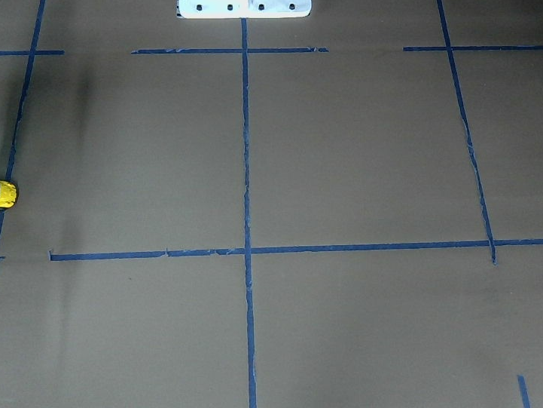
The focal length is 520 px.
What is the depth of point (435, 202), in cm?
88.4
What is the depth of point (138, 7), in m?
1.03
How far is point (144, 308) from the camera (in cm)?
79.0
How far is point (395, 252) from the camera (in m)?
0.84
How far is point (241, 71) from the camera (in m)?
0.97
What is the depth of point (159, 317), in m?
0.78
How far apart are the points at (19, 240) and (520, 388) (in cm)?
79.5
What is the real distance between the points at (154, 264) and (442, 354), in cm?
46.1
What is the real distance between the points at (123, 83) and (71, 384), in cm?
51.9
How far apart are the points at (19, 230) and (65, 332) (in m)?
0.19
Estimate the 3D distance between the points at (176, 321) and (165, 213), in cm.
17.8
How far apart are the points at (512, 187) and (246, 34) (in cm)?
56.6
